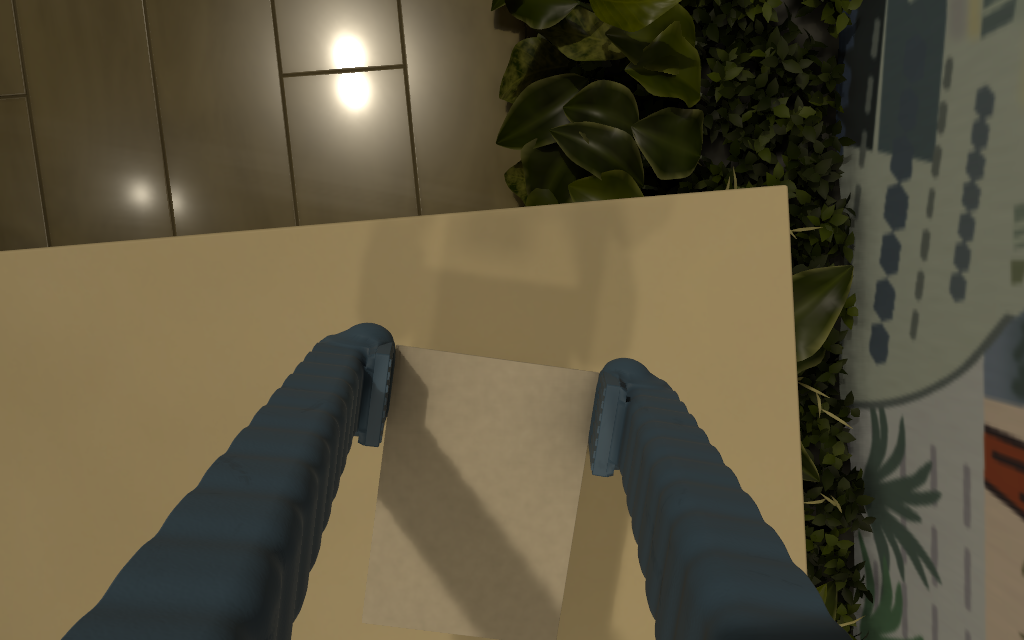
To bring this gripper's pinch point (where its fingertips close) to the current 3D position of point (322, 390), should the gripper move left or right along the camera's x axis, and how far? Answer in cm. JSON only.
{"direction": "left", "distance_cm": 5.0}

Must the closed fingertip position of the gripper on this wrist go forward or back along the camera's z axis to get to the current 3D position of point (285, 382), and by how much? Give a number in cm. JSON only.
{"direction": "back", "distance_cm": 9.1}

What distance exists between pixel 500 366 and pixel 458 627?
0.404 ft

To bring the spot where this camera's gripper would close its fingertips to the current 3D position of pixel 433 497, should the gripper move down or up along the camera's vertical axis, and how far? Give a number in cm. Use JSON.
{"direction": "down", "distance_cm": 4.6}

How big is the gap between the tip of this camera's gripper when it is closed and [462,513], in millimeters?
55

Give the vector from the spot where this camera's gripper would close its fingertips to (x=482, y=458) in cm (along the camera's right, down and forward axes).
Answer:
(-0.5, 2.8, 0.1)

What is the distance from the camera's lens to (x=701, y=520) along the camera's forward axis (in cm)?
14.5

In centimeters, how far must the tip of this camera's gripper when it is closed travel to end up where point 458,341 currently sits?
10.4

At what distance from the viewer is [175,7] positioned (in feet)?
3.58

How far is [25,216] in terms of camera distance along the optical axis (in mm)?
1108

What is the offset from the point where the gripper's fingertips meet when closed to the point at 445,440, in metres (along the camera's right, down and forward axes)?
(-0.021, 0.020, 0.000)

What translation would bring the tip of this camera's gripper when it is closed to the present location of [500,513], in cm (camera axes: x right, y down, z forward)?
(0.3, 5.3, 0.4)

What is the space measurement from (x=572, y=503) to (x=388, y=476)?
8.3 cm

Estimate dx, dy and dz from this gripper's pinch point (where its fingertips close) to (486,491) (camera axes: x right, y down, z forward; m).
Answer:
(-0.003, 0.043, 0.003)

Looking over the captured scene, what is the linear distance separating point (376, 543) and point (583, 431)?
0.11m

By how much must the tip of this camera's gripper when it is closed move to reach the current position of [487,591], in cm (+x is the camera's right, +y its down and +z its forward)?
(-0.3, 9.0, 0.8)

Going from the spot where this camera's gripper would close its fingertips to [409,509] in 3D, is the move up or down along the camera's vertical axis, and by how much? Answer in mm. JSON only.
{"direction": "down", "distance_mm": 51}

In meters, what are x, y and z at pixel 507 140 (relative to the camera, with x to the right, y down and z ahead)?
(-0.007, -0.264, 0.997)

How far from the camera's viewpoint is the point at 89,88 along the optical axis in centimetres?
109.6

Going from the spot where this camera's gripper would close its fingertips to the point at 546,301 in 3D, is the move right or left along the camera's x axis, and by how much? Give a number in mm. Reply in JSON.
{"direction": "right", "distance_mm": 29}
